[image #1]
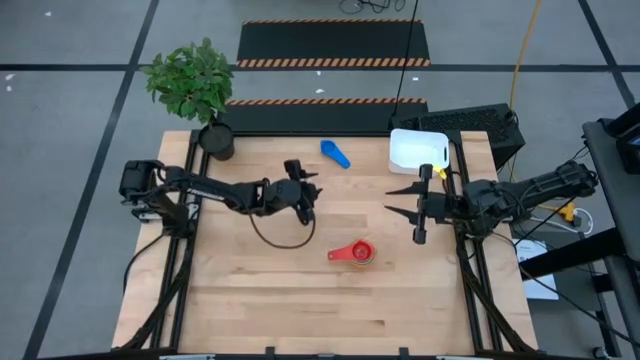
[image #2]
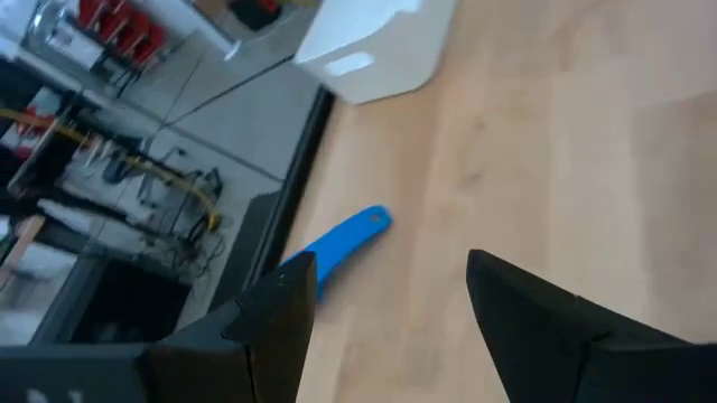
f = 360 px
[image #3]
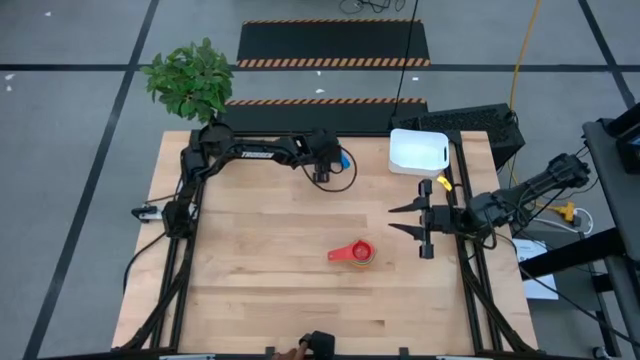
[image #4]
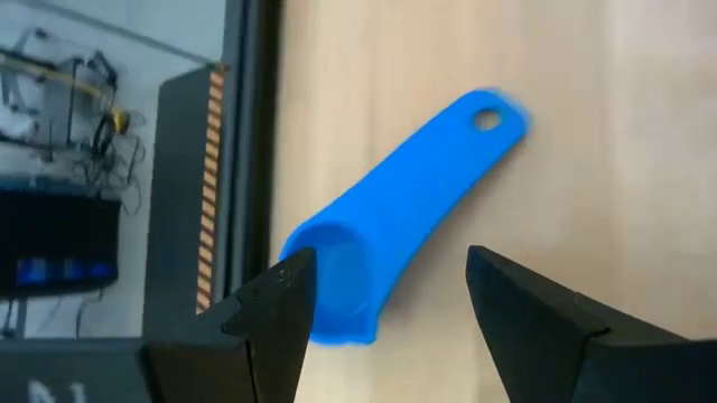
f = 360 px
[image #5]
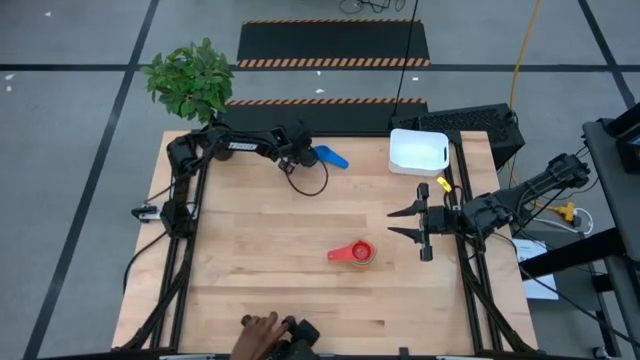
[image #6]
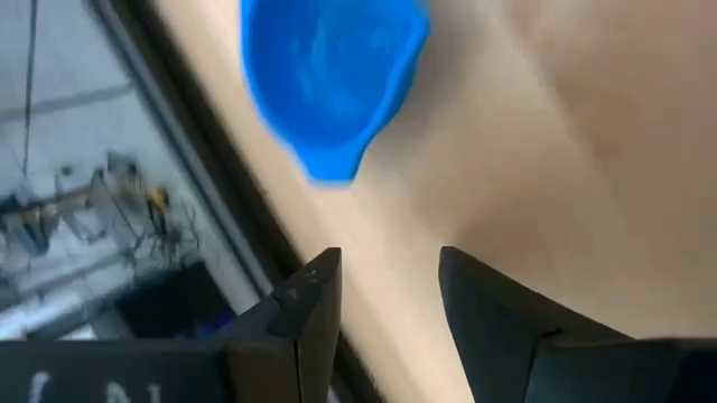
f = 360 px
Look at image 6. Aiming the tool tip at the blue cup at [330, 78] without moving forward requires 19 mm to the left and 54 mm up.
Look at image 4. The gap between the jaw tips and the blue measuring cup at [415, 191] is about 35 mm.
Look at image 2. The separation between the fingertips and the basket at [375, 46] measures 281 mm.
